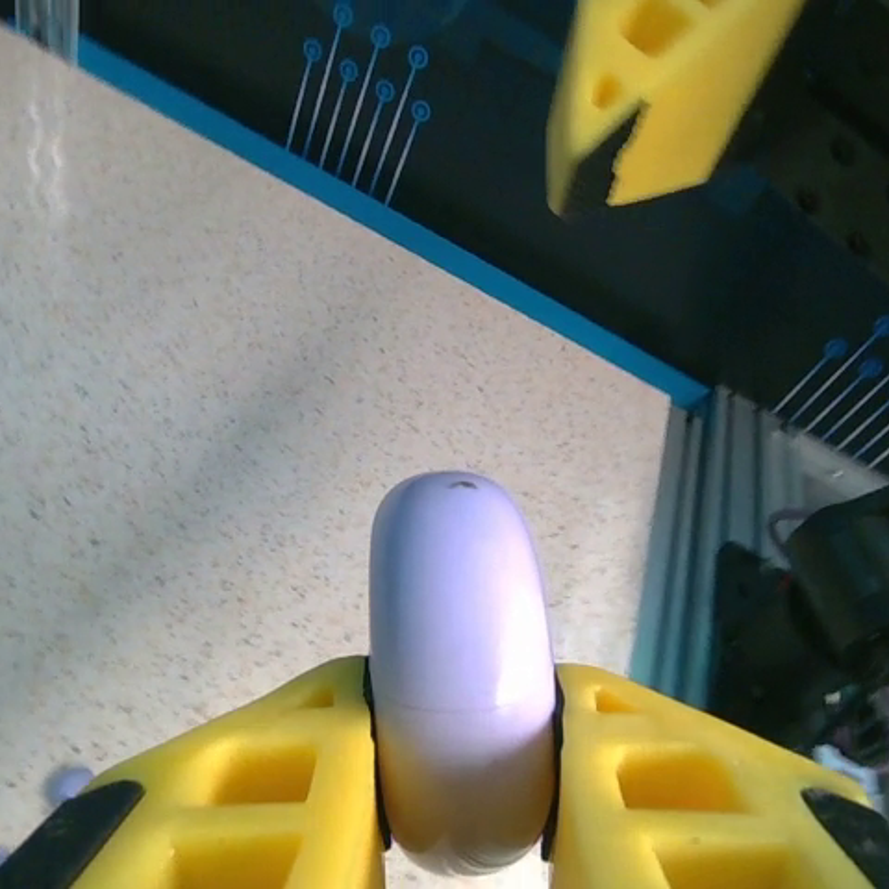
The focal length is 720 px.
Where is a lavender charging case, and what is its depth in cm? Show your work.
Location: (460, 649)
Edges: (372, 678), (554, 663)
Apparent span = sqrt((554 - 372)**2 + (678 - 663)**2) = 183 px
Real span ~ 1.9 cm
Depth = focal length * real span / apparent span = 720 * 1.9 / 183 = 7.5 cm
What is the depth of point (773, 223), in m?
0.598
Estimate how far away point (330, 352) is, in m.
0.513
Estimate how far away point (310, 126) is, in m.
0.677
